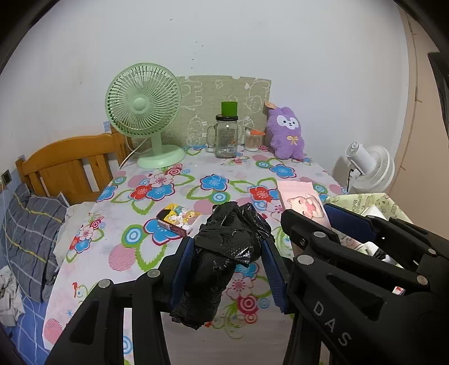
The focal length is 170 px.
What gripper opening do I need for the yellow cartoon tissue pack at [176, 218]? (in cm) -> A gripper closing on the yellow cartoon tissue pack at [176, 218] needs an opening of about 5.0 centimeters.
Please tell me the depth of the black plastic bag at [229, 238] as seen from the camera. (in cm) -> The picture puts the black plastic bag at [229, 238] at a depth of 9.9 centimeters.
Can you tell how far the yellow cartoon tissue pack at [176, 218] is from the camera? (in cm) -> The yellow cartoon tissue pack at [176, 218] is at a depth of 29.8 centimeters.
